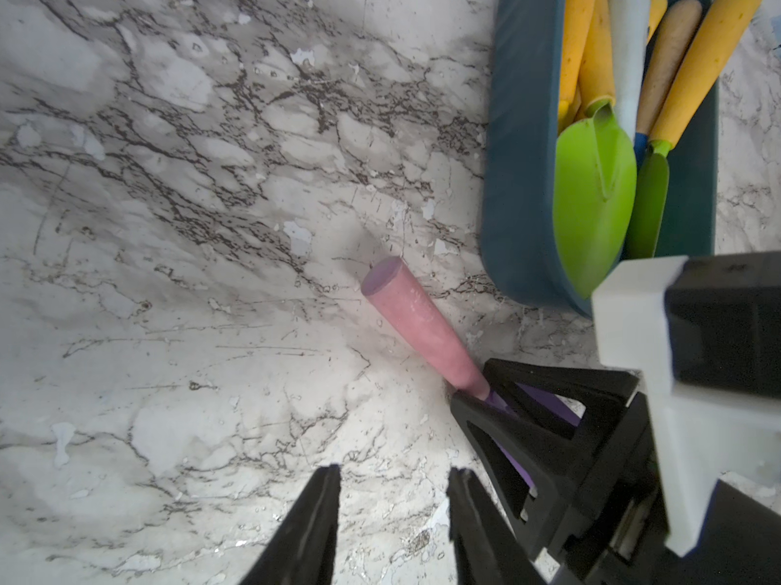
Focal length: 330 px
Operator: How far do I shift left or right to line up with the wooden handle at (715, 25)? Answer in a sentence.
Robot: It's 8.3 inches to the right.
Operator: What's the along-axis gap between the gripper tips and the wooden handle at (715, 25)? Tell me briefly.
Robot: 8.0 inches forward.
Operator: In the tool frame, what's the up-or-down component of the offset to the wooden handle at (715, 25) from the tool axis? Answer in a sentence.
Robot: Moving 5.5 inches up aligns it.
